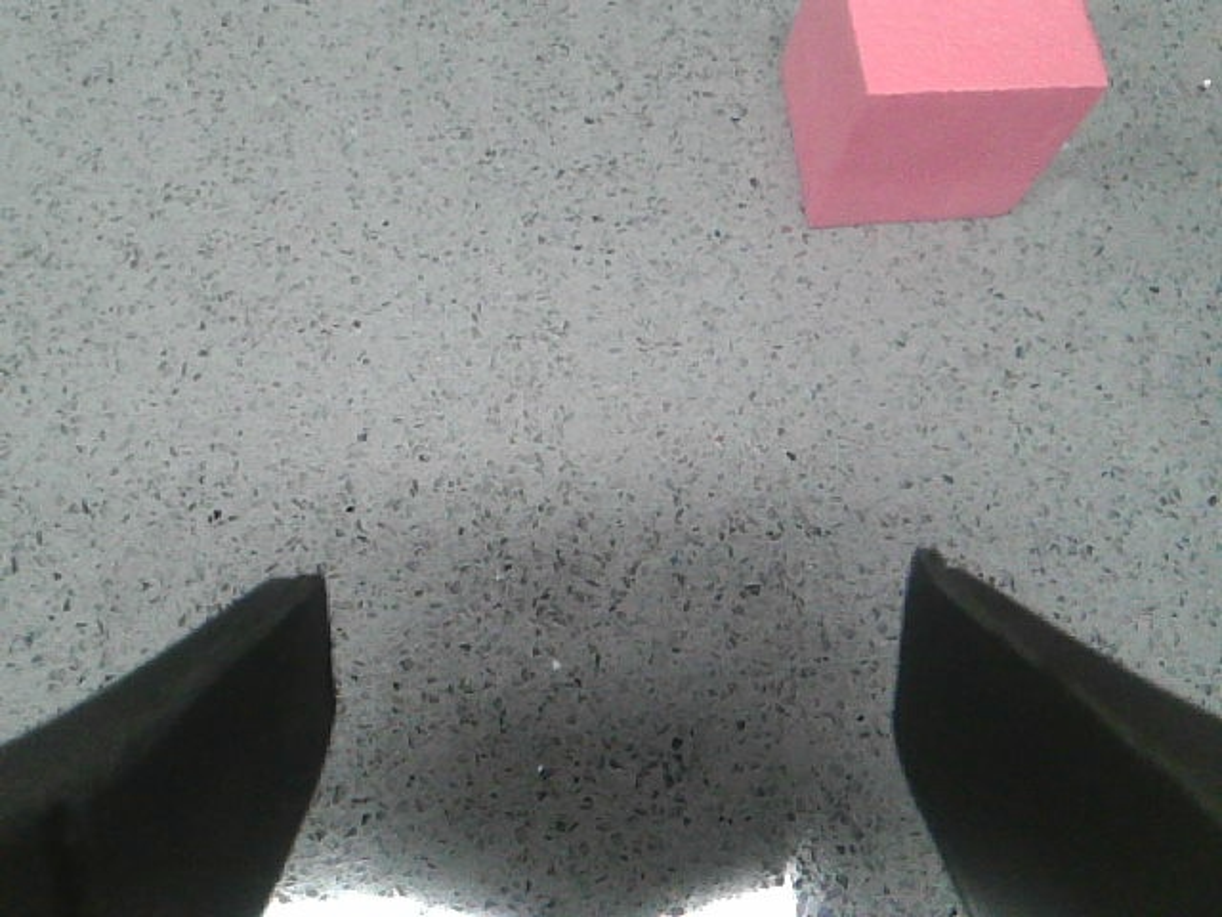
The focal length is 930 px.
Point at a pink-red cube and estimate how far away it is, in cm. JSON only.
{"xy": [930, 106], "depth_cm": 22.5}
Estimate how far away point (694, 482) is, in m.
0.244
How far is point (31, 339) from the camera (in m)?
0.252
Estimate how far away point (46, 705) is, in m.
0.220
